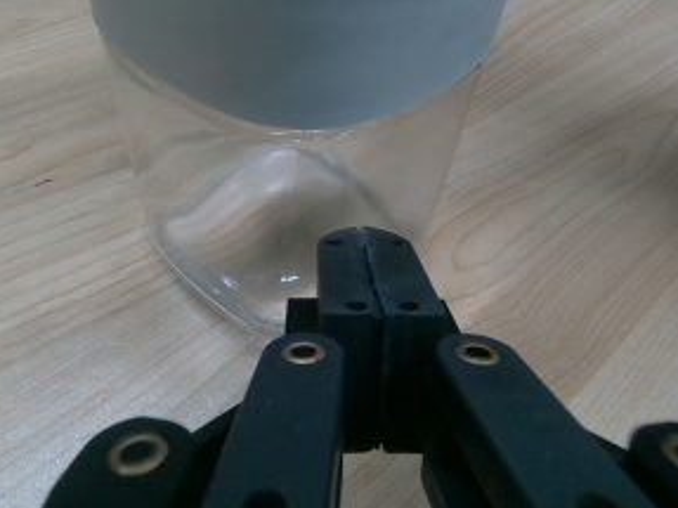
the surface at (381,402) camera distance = 9 cm
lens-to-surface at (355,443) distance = 9 cm
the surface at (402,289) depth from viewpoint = 9 cm
